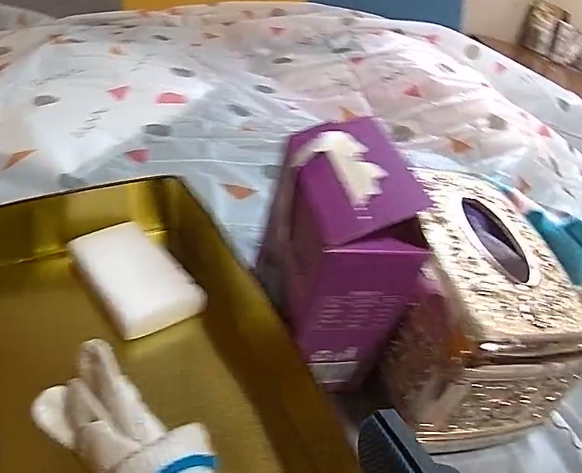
Is the surface at (407, 345) farther from the camera than the surface at (21, 93), or is it the other way around?
=> the surface at (21, 93)
Is the surface at (227, 33) farther from the camera than the surface at (328, 145), or is it the other way around?
=> the surface at (227, 33)
Is the surface at (249, 284) farther from the camera than the surface at (529, 207), or is it the other way around?
=> the surface at (529, 207)
How far from the camera would you say the surface at (381, 144) is?
=> ~26.6 cm
How far does the surface at (407, 345) sit from the surface at (227, 33)?
=> ~77.2 cm
